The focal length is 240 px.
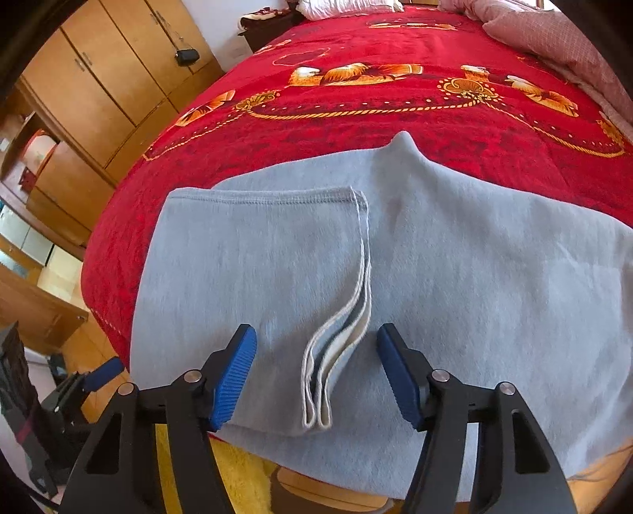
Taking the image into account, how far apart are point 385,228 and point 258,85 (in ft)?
1.250

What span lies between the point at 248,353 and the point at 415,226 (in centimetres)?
11.0

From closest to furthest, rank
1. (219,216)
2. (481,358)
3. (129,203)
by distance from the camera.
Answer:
(481,358)
(219,216)
(129,203)

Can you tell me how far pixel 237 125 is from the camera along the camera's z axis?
27.4 centimetres

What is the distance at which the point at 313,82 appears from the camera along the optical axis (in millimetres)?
278

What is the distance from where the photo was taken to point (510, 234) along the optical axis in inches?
4.03

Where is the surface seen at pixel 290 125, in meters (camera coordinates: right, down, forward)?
(-0.028, -0.150, 0.229)

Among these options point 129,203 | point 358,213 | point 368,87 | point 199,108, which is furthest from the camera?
point 199,108

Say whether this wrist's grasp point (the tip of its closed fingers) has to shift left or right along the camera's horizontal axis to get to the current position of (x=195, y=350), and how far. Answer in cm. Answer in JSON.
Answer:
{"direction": "left", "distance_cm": 7.9}

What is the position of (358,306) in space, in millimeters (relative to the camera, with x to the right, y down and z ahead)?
(21, 21, 123)

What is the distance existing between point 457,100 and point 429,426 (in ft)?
0.935

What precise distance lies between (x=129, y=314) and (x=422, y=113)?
348mm

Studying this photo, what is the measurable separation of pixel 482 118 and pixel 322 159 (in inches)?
6.68

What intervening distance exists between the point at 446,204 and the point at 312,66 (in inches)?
15.10

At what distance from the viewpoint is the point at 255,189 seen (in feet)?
0.541

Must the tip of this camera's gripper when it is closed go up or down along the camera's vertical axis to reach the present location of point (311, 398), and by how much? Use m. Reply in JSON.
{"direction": "down", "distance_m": 0.031}

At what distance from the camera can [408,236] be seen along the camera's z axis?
0.128 metres

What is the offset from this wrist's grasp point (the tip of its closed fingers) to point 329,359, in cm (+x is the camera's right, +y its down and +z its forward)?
(0.5, 1.0, -1.3)

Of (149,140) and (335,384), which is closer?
(335,384)

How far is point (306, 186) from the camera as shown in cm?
15.7

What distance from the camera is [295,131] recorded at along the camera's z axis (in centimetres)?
21.8

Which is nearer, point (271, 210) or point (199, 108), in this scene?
point (271, 210)

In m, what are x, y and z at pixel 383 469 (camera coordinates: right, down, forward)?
(0.034, 0.104, 0.089)

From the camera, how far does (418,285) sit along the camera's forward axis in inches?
4.65

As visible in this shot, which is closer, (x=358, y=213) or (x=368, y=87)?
(x=358, y=213)

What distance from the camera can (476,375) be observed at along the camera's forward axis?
92 millimetres

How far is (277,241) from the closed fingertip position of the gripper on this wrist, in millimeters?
60
